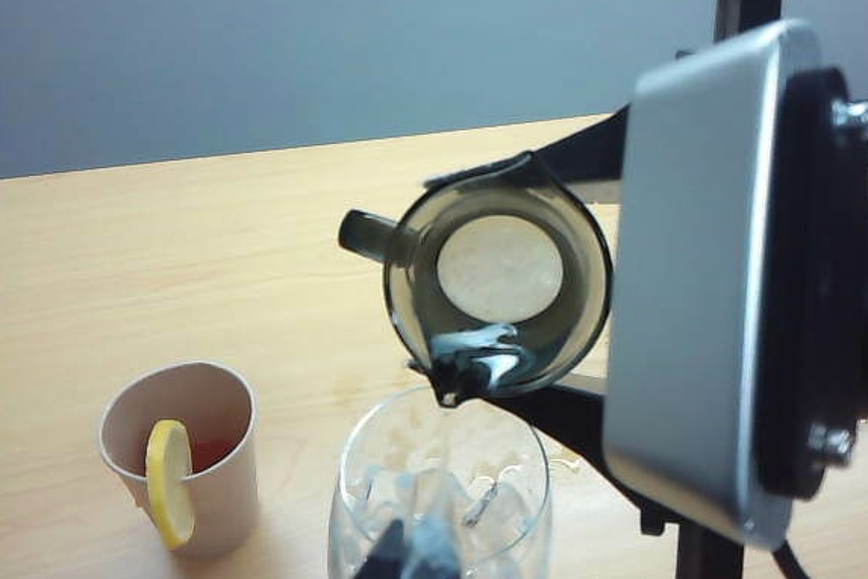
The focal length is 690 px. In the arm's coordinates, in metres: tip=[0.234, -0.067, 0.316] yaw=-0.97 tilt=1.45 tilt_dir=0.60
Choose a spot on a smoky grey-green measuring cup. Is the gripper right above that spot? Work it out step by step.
Smoky grey-green measuring cup: at (503, 288)
Going straight down, the gripper lands: below the image
Gap right in the image ≈ 0.016 m
Gap up in the image ≈ 0.102 m
Image right, in the arm's axes = (cos(yaw), sin(yaw)) = (cos(-0.97), sin(-0.97)) = (0.565, -0.825)
Image up, in the arm's axes = (-sin(yaw), cos(yaw)) = (0.825, 0.565)
Move = gap right × image right + gap up × image up = 0.016 × (0.565, -0.825) + 0.102 × (0.825, 0.565) = (0.093, 0.044) m
New position = tip + move = (0.234, -0.067) + (0.093, 0.044) = (0.327, -0.023) m
Distance to move = √(0.093² + 0.044²) = 0.103 m
Lined up (within 0.02 m)? 0.103 ≥ 0.02, so no
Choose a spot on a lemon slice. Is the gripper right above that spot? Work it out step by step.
Lemon slice: at (168, 487)
Going straight down, the gripper lands: below the image
Gap right in the image ≈ -0.125 m
Gap up in the image ≈ 0.134 m
Image right, in the arm's axes = (cos(yaw), sin(yaw)) = (cos(-0.97), sin(-0.97)) = (0.565, -0.825)
Image up, in the arm's axes = (-sin(yaw), cos(yaw)) = (0.825, 0.565)
Move = gap right × image right + gap up × image up = -0.125 × (0.565, -0.825) + 0.134 × (0.825, 0.565) = (0.040, 0.179) m
New position = tip + move = (0.234, -0.067) + (0.040, 0.179) = (0.274, 0.112) m
Distance to move = √(0.040² + 0.179²) = 0.183 m
Lined up (within 0.02 m)? 0.183 ≥ 0.02, so no
